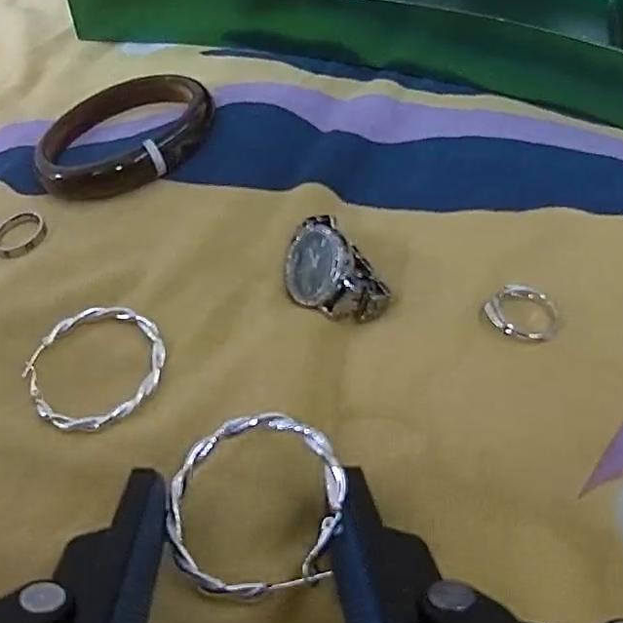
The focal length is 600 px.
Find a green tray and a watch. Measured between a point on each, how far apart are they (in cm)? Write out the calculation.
Green tray: pixel (354, 11), depth ≈ 23.1 cm
Watch: pixel (334, 274), depth ≈ 16.7 cm
Gap across the image ≈ 12.4 cm
Depth gap = 23.1 − 16.7 = 6.4 cm
Total distance = √(gap across the image² + depth gap²) = √(12.4² + 6.4²) = 14.0 cm
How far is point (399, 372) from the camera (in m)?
0.145
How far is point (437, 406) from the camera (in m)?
0.135
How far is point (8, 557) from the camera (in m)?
0.124
